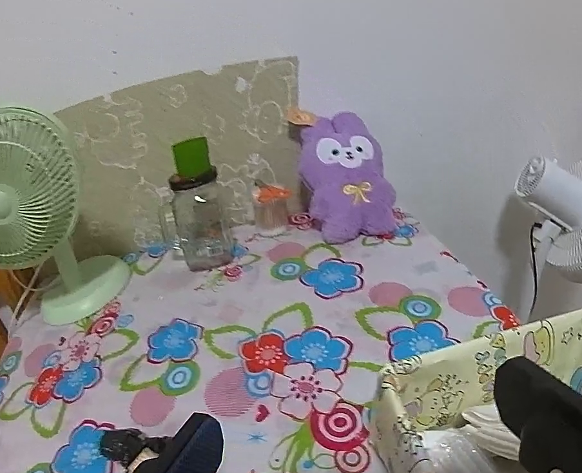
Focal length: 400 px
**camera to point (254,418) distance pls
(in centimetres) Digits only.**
32.9

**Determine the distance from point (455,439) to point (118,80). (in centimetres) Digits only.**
66.5

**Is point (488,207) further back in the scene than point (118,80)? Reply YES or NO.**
YES

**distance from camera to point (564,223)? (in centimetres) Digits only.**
64.2

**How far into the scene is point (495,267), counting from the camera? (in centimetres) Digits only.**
87.7

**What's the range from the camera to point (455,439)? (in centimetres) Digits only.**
23.9

